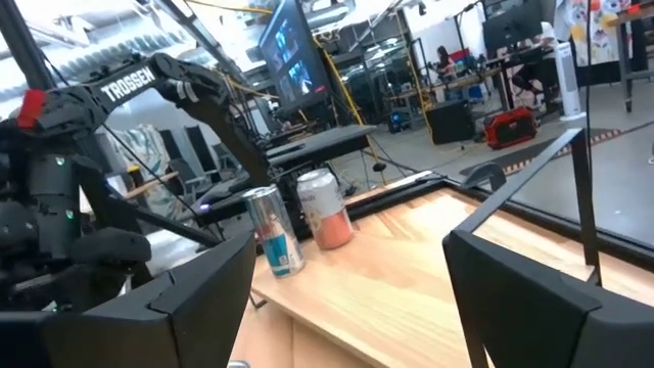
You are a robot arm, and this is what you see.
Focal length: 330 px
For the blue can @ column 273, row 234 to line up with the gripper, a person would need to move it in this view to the right.
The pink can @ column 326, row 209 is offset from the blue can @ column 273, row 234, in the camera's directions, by 7.7 cm to the right, 3.4 cm up and 4.3 cm forward.
